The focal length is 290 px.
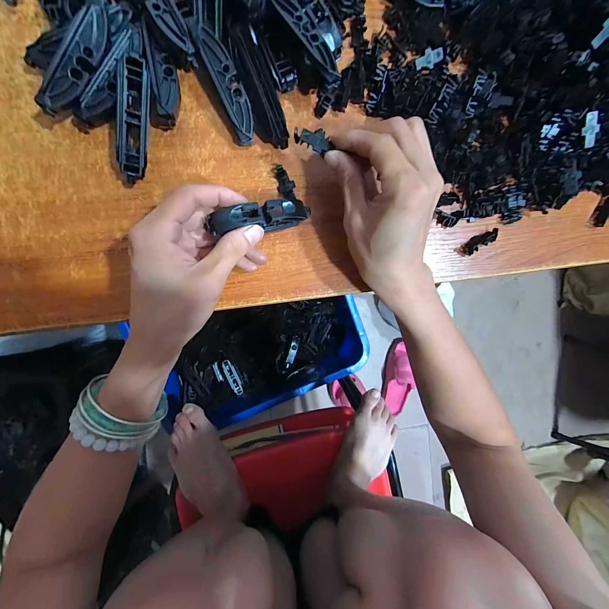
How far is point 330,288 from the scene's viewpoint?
25.1 cm

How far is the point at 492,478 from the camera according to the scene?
241mm

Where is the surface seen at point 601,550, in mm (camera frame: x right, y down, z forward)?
(883, 731, 856)

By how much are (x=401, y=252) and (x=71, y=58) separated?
249 millimetres

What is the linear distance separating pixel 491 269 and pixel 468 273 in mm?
24

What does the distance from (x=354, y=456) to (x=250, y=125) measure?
444 mm

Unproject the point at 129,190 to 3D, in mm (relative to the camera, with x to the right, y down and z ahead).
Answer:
(-137, -89, 225)

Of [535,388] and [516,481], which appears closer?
[516,481]

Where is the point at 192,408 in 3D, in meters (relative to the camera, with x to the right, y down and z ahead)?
(-0.181, 0.168, 0.464)

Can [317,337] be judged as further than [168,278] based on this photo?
Yes

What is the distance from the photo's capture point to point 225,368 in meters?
0.580

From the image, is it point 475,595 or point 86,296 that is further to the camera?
point 86,296

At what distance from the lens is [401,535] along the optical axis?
0.688ft

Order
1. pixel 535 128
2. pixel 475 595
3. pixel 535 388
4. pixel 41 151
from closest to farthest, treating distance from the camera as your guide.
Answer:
pixel 475 595, pixel 41 151, pixel 535 128, pixel 535 388

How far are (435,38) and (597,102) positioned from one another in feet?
0.446

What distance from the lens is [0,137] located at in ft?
0.685

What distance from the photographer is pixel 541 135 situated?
9.52 inches

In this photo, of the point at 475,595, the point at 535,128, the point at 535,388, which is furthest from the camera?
the point at 535,388

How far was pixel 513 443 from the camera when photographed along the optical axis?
253 mm

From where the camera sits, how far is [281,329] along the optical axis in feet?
1.890

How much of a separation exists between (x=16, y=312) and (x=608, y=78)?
47.8 cm

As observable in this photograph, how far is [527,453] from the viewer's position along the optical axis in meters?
1.046

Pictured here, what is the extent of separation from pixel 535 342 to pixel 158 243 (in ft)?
3.893
